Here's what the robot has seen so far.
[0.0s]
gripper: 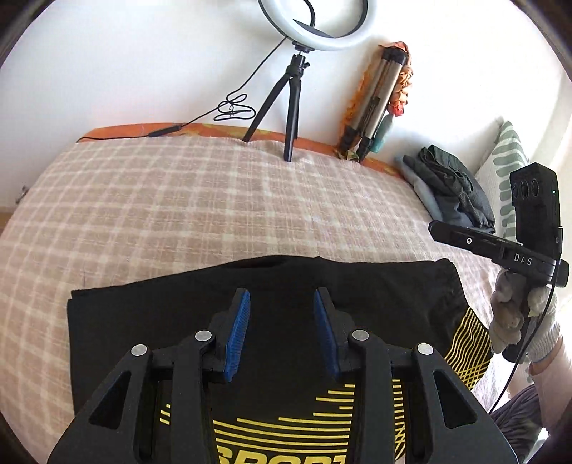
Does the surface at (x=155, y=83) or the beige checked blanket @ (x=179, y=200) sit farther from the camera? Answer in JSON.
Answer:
{"result": "surface at (x=155, y=83)"}
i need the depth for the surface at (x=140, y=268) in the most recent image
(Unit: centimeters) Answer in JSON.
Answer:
{"result_cm": 17.9}
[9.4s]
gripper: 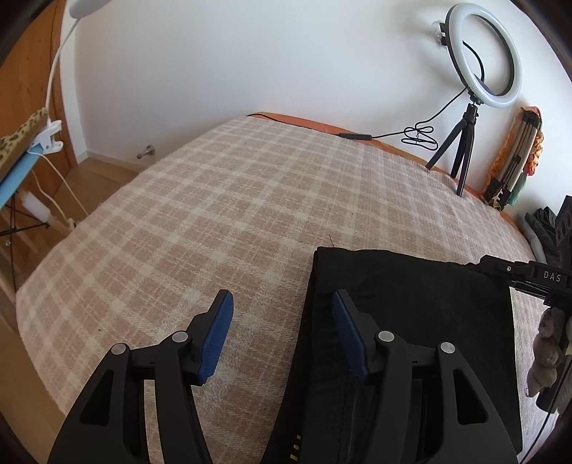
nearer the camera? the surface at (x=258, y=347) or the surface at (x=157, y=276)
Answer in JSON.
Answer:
{"result": "surface at (x=258, y=347)"}
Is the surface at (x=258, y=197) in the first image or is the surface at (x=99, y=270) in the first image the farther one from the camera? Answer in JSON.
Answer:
{"result": "surface at (x=258, y=197) in the first image"}
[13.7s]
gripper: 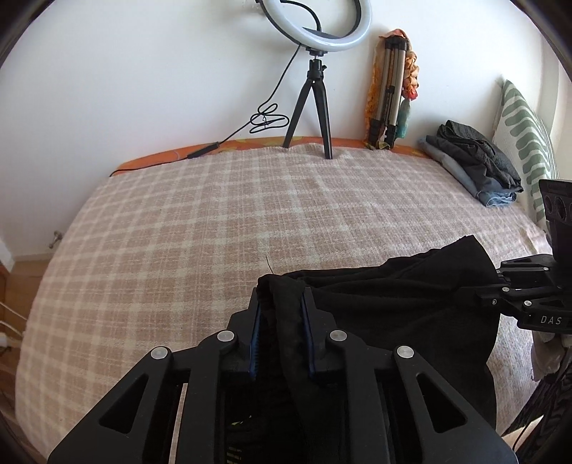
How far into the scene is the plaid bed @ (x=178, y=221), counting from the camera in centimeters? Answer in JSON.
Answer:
{"result_cm": 25.9}
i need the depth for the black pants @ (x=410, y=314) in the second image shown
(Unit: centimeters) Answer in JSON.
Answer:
{"result_cm": 13.5}
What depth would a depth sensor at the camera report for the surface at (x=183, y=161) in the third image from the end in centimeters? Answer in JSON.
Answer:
{"result_cm": 30.5}
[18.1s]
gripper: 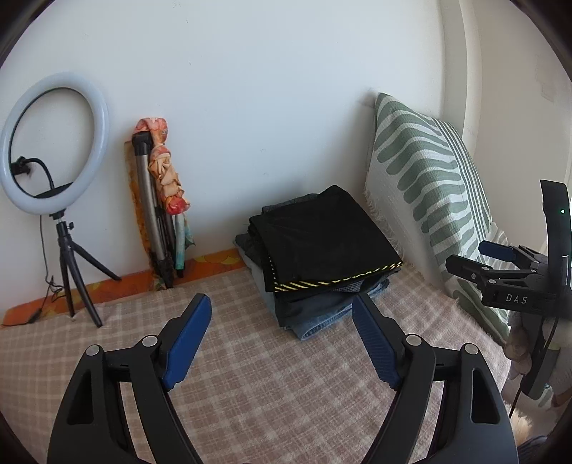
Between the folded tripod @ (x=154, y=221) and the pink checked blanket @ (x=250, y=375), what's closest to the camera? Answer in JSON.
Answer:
{"result": "pink checked blanket"}
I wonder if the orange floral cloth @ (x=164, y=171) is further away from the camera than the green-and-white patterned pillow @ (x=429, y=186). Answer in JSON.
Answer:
{"result": false}
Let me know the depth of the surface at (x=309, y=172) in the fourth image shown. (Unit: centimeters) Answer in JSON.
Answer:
{"result_cm": 53.5}
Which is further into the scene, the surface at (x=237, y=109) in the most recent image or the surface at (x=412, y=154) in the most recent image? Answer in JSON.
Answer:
{"result": "surface at (x=412, y=154) in the most recent image"}
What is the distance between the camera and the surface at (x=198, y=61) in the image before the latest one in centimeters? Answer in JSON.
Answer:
{"result_cm": 32.7}
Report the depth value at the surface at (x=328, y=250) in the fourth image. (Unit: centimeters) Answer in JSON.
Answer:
{"result_cm": 34.3}
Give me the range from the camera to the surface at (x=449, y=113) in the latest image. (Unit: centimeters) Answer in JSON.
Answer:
{"result_cm": 66.3}
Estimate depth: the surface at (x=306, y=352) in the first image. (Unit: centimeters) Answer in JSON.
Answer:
{"result_cm": 16.4}
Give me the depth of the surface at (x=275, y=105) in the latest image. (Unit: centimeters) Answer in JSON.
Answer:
{"result_cm": 40.9}
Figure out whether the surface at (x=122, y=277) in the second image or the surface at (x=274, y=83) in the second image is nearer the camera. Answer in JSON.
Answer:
{"result": "surface at (x=122, y=277) in the second image"}
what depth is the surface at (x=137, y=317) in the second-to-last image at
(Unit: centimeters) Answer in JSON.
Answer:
{"result_cm": 16.4}
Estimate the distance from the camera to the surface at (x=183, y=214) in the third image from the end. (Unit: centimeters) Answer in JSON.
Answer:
{"result_cm": 20.1}
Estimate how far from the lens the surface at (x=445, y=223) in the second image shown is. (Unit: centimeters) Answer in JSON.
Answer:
{"result_cm": 25.0}
